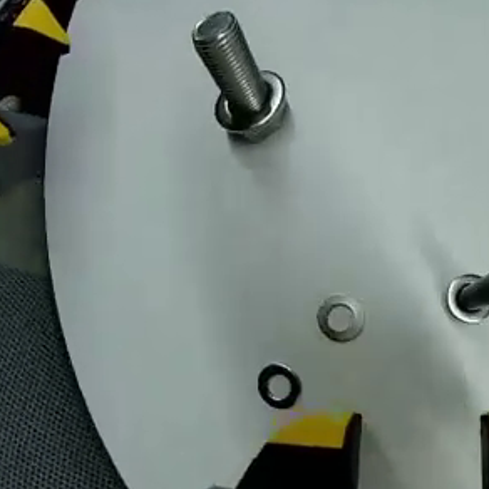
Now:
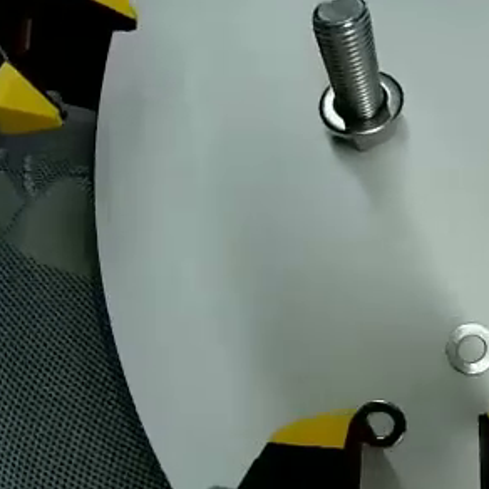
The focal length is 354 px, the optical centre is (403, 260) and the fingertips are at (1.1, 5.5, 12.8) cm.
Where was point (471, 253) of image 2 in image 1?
[343, 230]
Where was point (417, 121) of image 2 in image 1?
[305, 111]
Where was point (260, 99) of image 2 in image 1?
[177, 102]
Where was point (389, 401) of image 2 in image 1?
[284, 364]
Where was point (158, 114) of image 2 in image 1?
[96, 123]
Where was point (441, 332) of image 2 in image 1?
[314, 302]
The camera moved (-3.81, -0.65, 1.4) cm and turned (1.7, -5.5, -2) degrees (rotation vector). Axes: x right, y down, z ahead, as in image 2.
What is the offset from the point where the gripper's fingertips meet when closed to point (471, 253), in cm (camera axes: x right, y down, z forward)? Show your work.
In image 1: (343, 230)
Lens distortion: small
Without the rotation = (343, 230) rotated by (-1.7, 5.5, 2) degrees = (378, 239)
Shift in x = 378 - 471 = -93 px
Pixels from centre = 378 - 403 = -25 px
Depth = (focal length * move right - pixels from centre * move ahead) / shift = (354 * (-3.81) - (-25) * 1.4) / (-93) = (-1348.74 - (-35)) / (-93) = -1313.74 / (-93) = 14.1 cm
Right of the camera = (x - centre x) * depth / focal length = (471 - 403) * 14.1 / 354 = 2.7 cm
Down from the camera = (y - centre y) * depth / focal length = (253 - 260) * 14.1 / 354 = -0.3 cm
Offset = (right, down, depth) - fingertips = (2.7, -0.3, 14.1) - (1.1, 5.5, 12.8) = (1.6, -5.8, 1.3) cm
Is that point where the fingertips would close? no
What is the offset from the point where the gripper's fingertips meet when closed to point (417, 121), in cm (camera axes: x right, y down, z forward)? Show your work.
In image 1: (305, 111)
Lens distortion: too large to triangulate
Estimated depth ~ 15.5 cm
Right of the camera ~ 0.7 cm
Down from the camera ~ -6.5 cm
Offset = (right, down, depth) - fingertips = (0.7, -6.5, 15.5) - (1.1, 5.5, 12.8) = (-0.4, -12.0, 2.7) cm
Is that point where the fingertips would close? no
